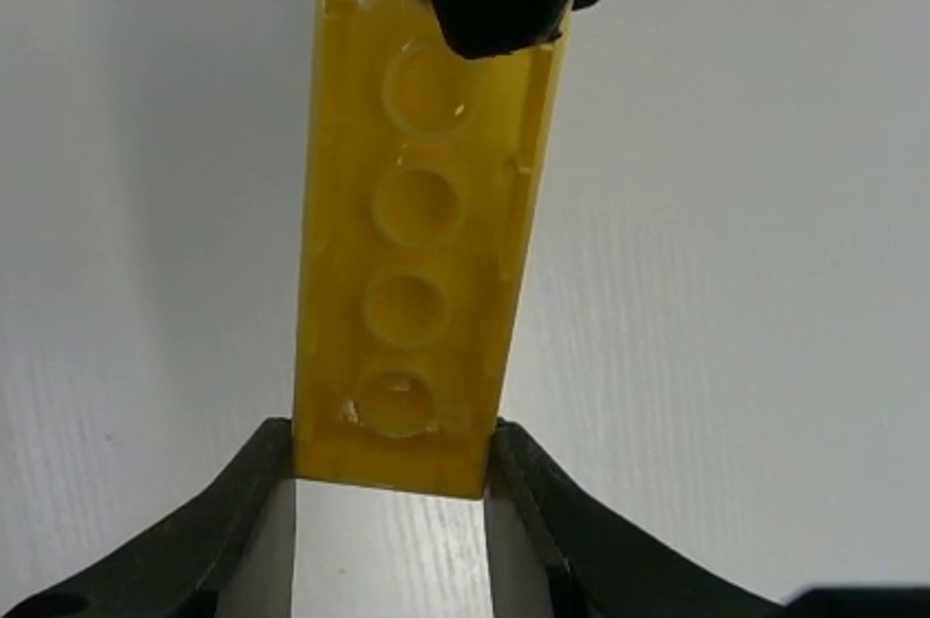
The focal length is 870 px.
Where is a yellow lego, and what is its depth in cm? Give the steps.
Position in the image: (425, 135)
Endpoints: (311, 145), (540, 159)
Size in the image = √((540 − 311)² + (159 − 145)²) = 229 px
Physical size ≈ 3.0 cm
Depth = focal length × physical size / size in the image = 870 × 3.0 / 229 = 11.4 cm
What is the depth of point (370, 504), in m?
0.320
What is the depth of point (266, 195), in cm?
30.5
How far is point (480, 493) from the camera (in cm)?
13.8
